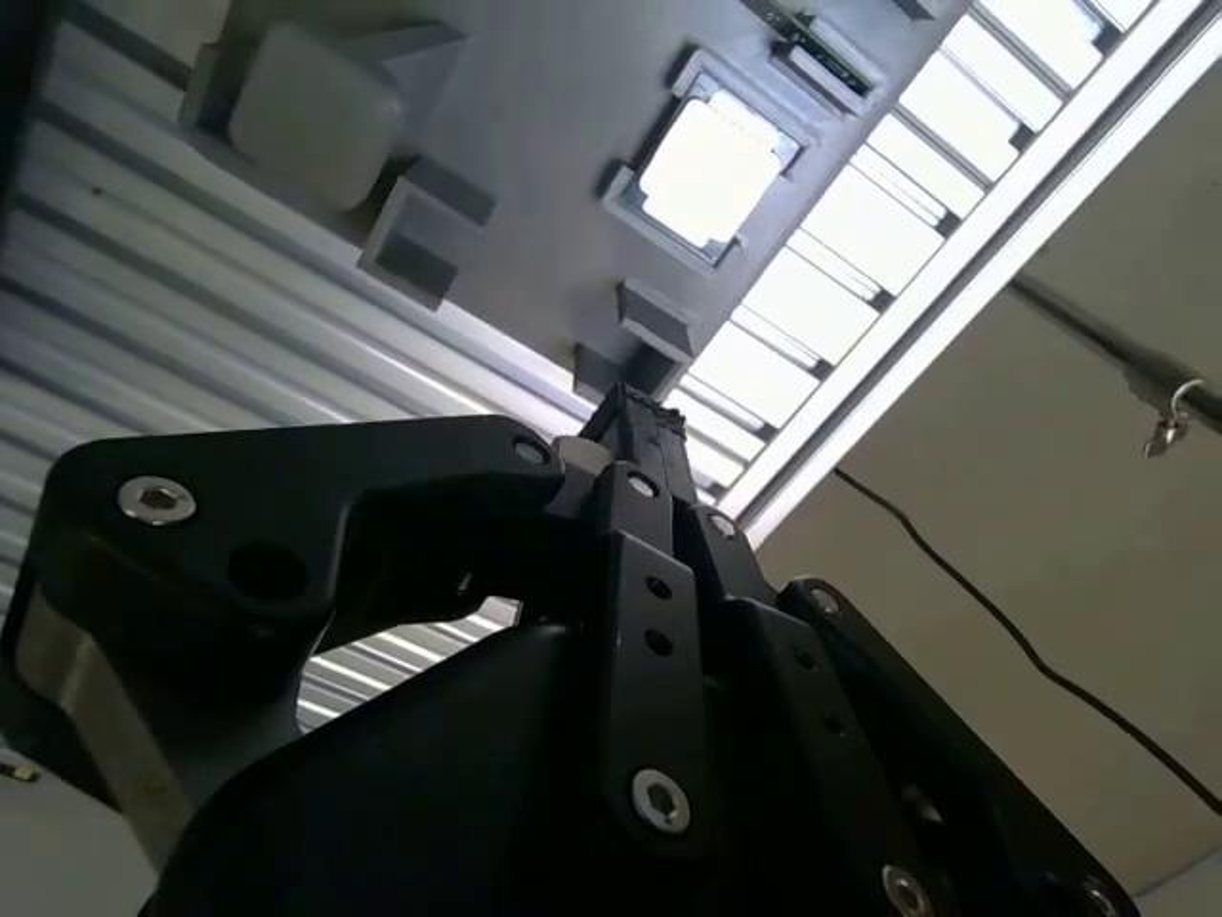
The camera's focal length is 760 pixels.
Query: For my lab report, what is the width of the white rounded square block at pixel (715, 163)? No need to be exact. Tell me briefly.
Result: Looks like 4 cm.
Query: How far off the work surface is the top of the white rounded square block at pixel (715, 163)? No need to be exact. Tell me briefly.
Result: It reaches 2 cm.
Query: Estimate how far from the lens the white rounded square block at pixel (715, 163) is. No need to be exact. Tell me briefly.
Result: The white rounded square block at pixel (715, 163) sits about 28 cm away.
